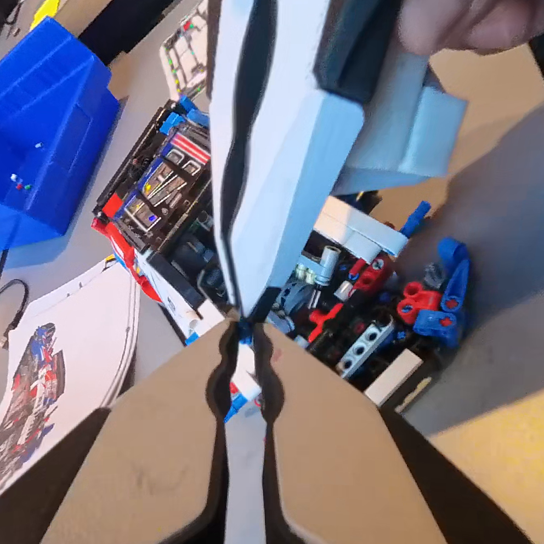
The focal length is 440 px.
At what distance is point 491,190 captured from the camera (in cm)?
22.2

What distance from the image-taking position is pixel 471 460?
0.162 m

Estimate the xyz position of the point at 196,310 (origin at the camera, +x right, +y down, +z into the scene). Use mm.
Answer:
(-41, 23, 231)

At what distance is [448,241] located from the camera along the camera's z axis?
0.193m

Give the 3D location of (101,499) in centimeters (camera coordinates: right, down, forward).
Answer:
(-2.9, 3.9, 6.7)

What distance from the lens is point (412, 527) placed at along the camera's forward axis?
0.211 feet

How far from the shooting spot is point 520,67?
25.1 centimetres

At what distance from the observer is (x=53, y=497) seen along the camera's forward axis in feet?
0.218

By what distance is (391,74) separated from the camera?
0.121m

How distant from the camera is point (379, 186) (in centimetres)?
13.4

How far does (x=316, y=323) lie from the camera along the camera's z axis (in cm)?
20.6

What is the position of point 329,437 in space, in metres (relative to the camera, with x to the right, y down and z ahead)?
(0.011, 0.033, 0.083)
